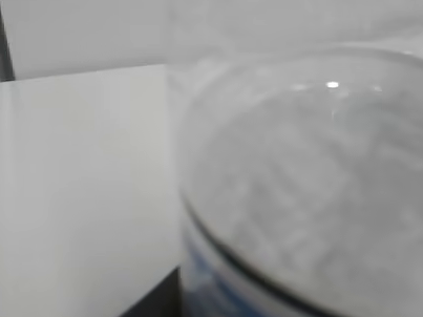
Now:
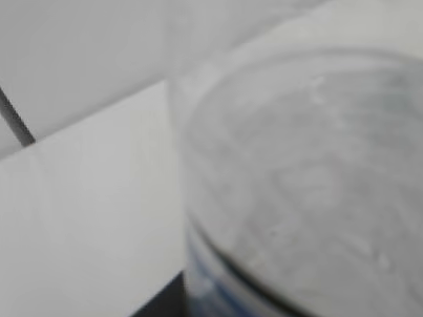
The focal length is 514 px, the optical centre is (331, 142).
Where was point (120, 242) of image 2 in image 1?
[81, 197]
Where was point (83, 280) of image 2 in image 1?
[27, 224]
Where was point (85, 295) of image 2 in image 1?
[24, 240]
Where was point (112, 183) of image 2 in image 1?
[91, 137]
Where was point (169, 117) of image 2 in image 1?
[170, 93]
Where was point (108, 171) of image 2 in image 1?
[89, 125]
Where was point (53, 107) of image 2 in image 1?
[49, 48]
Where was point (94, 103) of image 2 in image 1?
[94, 60]
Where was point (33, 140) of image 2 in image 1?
[13, 77]
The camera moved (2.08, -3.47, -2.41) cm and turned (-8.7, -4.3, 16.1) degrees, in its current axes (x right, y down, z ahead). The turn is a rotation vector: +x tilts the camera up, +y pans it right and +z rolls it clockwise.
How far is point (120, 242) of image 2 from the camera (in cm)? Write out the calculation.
In image 1: (81, 197)
Lens distortion: small
With the camera's turn undone = (81, 197) rotated by (8.7, 4.3, -16.1) degrees = (143, 178)
Disparity in y = 178 - 242 = -64 px
Pixels from centre = 178 - 142 = 36 px
Depth = (focal length * move down - pixels from centre * move ahead) / disparity = (514 * (-3.47) - 36 * (-2.41)) / (-64) = (-1783.58 - (-86.76)) / (-64) = -1696.82 / (-64) = 26.5 cm
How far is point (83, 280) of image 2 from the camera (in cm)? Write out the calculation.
In image 1: (27, 224)
Lens distortion: small
With the camera's turn undone = (27, 224) rotated by (8.7, 4.3, -16.1) degrees = (104, 215)
Disparity in y = 215 - 280 = -65 px
Pixels from centre = 215 - 142 = 73 px
Depth = (focal length * move down - pixels from centre * move ahead) / disparity = (514 * (-3.47) - 73 * (-2.41)) / (-65) = (-1783.58 - (-175.93)) / (-65) = -1607.65 / (-65) = 24.7 cm
